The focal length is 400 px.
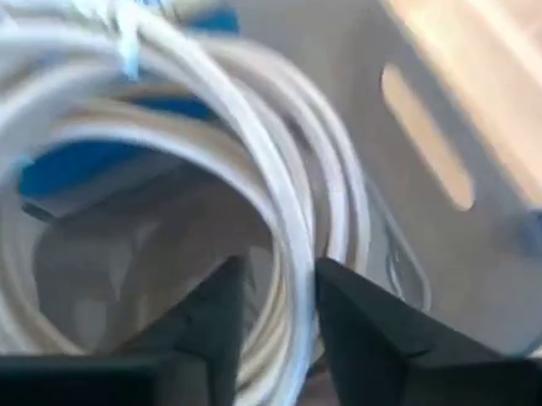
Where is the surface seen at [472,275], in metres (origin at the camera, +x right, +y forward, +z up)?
(0.090, 0.185, -0.033)

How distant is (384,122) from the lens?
0.707ft

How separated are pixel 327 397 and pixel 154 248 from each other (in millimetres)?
107

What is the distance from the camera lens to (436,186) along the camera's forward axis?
0.661ft

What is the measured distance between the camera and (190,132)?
0.128m

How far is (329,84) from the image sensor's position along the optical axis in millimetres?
222

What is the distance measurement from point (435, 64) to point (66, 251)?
220mm

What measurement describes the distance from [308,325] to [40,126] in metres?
0.099

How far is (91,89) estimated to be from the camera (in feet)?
0.388

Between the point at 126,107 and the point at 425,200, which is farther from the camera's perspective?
the point at 425,200

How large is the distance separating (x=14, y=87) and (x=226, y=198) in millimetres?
111

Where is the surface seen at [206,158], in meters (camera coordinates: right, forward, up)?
(-0.020, 0.124, 0.014)

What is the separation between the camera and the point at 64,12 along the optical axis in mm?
108

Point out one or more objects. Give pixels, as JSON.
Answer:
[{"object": "white coiled cable", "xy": [294, 254]}]

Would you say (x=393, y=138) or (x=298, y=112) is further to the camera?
(x=393, y=138)

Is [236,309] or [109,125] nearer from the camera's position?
[236,309]

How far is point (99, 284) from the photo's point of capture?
0.199 m

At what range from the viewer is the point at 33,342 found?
13.4cm
